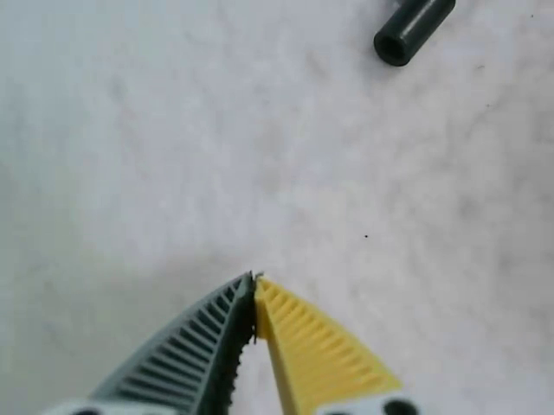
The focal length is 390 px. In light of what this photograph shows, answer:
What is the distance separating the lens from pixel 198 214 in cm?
15.3

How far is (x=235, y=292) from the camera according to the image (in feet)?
0.385

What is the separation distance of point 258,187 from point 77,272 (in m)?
0.076

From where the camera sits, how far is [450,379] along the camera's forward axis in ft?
0.455

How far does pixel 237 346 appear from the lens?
104 millimetres

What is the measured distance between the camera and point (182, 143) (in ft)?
0.528

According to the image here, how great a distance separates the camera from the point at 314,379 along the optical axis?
86 millimetres

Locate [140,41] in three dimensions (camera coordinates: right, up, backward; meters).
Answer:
(-0.061, 0.073, -0.173)

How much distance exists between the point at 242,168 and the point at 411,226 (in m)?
0.070

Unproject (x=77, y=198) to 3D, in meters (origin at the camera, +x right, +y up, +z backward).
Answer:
(-0.080, 0.004, -0.156)

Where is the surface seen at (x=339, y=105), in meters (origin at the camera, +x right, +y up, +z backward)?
(0.026, 0.043, -0.165)

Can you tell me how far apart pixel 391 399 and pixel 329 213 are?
0.278ft

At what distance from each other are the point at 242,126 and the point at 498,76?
0.111 m

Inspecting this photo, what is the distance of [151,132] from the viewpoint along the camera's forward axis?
16.2 centimetres

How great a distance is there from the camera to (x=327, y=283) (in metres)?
0.147

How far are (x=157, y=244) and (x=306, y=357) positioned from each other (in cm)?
8.2

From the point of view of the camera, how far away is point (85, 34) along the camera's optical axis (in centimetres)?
17.4

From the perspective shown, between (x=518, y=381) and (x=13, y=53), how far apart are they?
0.799 ft
